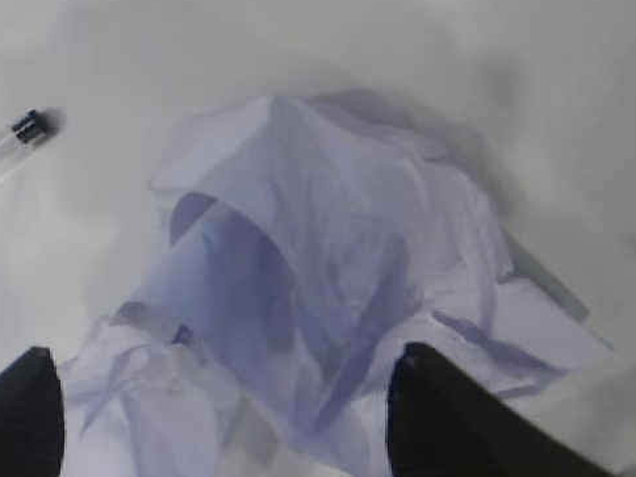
> How far in the gripper's pointing direction does the paper located at [317, 334] lie beyond the fingertips in millimeters?
10 millimeters
> What's the sideways correction so the jaws line up with the paper located at [317, 334] in millimeters?
Right 20 millimeters
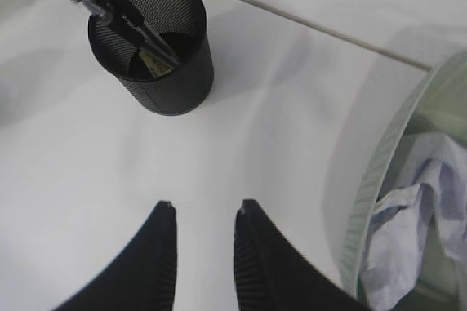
> How far in the gripper's pointing direction does the small pale-yellow eraser located at [158, 67] lie beyond the fingertips in millimeters?
254 millimeters
> What's the sideways correction so the jaws line up with the small pale-yellow eraser located at [158, 67] in millimeters?
Left 36 millimeters
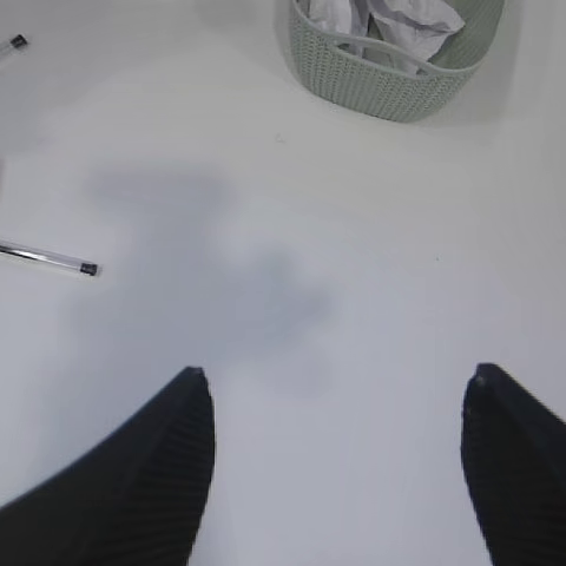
> How far in the gripper's pointing direction does the basket located at [399, 89] lie beyond the fingertips in millimeters?
338 millimeters
> What's the sideways correction so the jaws line up with the basket located at [399, 89] in millimeters?
Right 53 millimeters
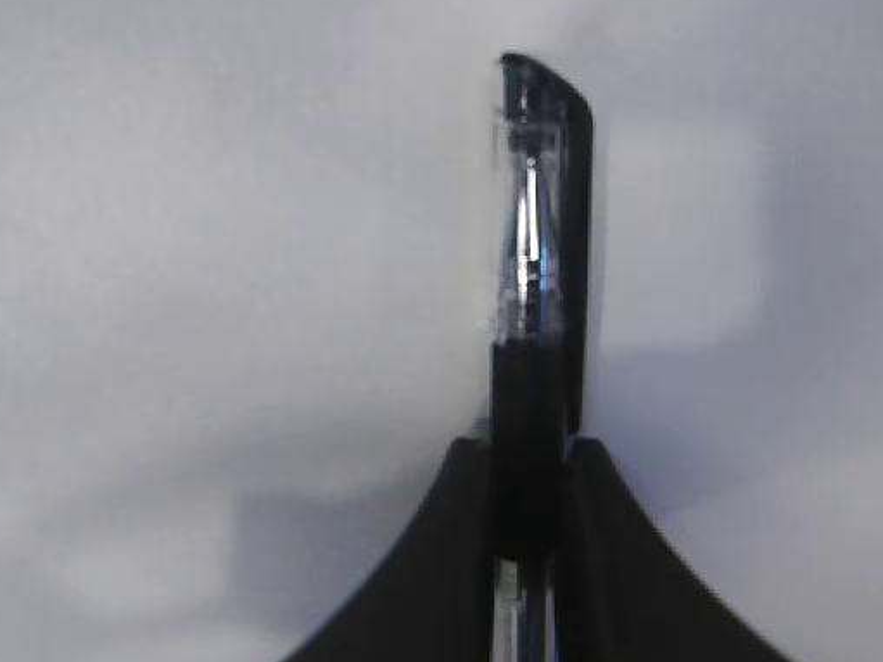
> What's the sideways correction so the jaws line up with the pen located at [536, 339] in millimeters?
Right 2 millimeters
